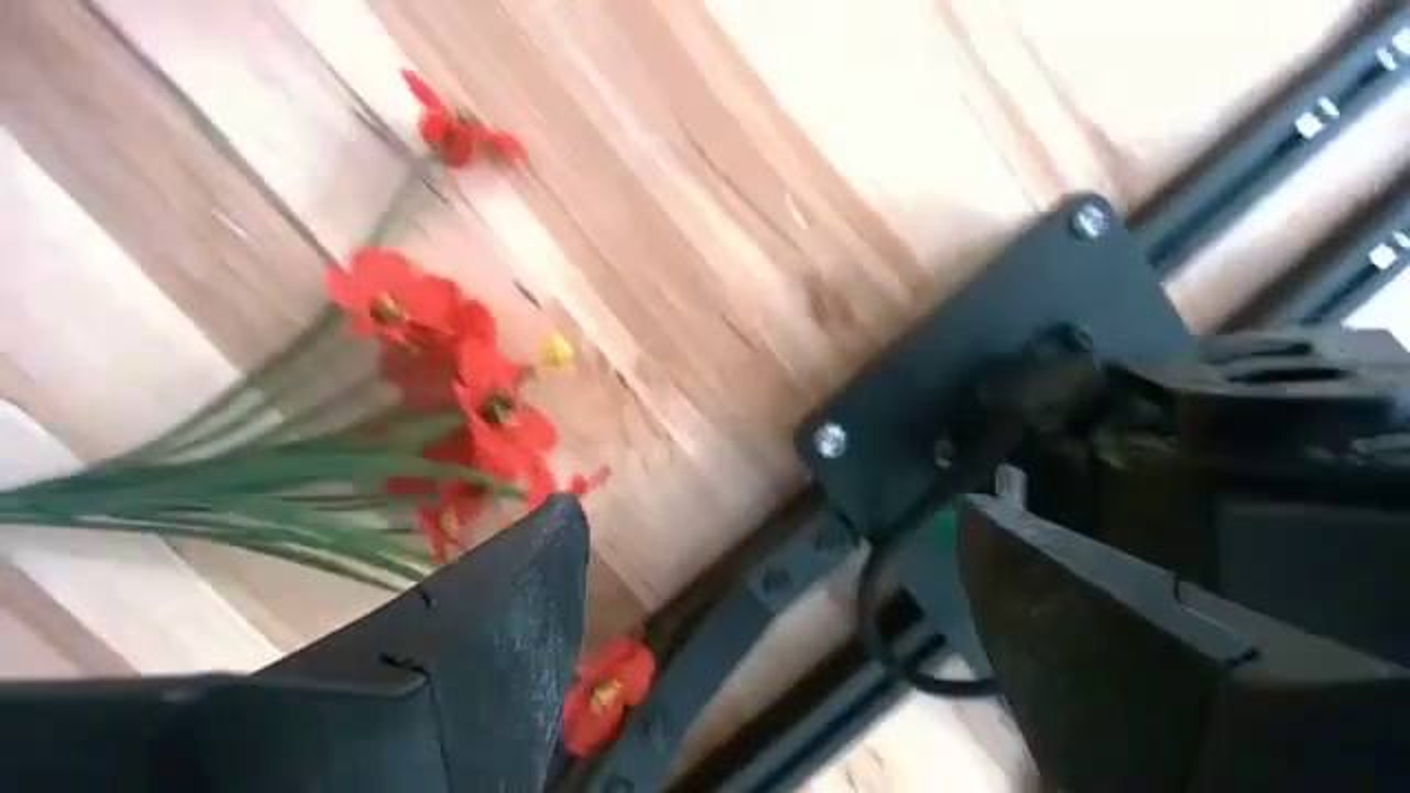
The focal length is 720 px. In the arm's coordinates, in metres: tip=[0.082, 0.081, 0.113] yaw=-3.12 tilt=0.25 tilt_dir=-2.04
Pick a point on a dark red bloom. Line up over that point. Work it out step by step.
Dark red bloom: pixel (609, 690)
Spot straight below the gripper: (702, 395)
Gap right in the picture: about -0.031 m
Gap up in the picture: about -0.075 m
Picture right, in the arm's axes = (cos(yaw), sin(yaw)) = (cos(-3.12), sin(-3.12)) = (-1.000, -0.022)
Picture up, in the arm's axes = (-sin(yaw), cos(yaw)) = (0.022, -1.000)
Move = gap right * picture right + gap up * picture up = -0.031 * (-1.000, -0.022) + (-0.075) * (0.022, -1.000) = (0.029, 0.076) m
Target = tip + move = (0.082, 0.081) + (0.029, 0.076) = (0.111, 0.157) m
Distance to move = sqrt(0.029^2 + 0.076^2) = 0.081 m
Lined up to begin with (within 0.02 m)? 0.081 >= 0.02, so no
